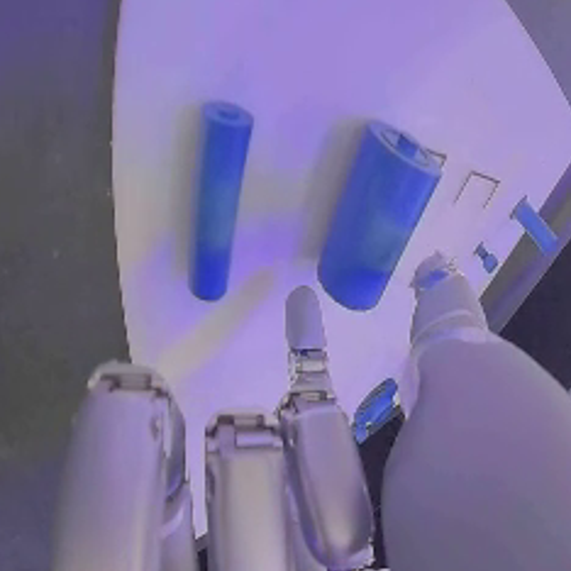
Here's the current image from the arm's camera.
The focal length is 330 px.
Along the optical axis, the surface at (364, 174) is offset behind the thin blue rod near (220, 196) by 2.2 cm.
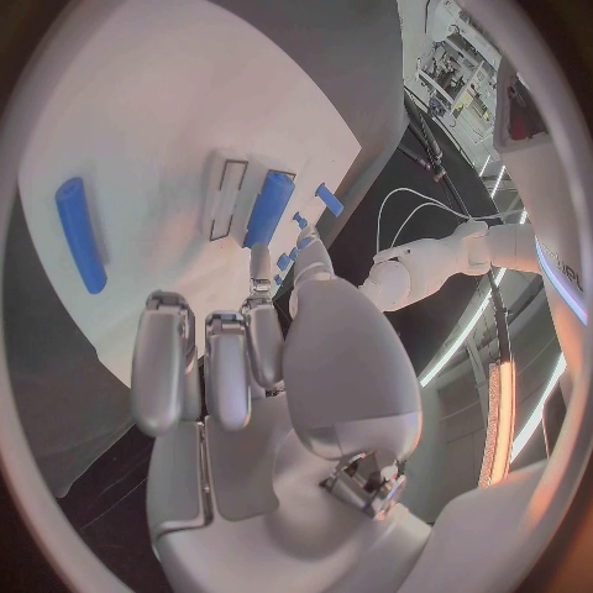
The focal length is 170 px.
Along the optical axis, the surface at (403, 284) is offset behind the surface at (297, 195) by 9.6 cm.
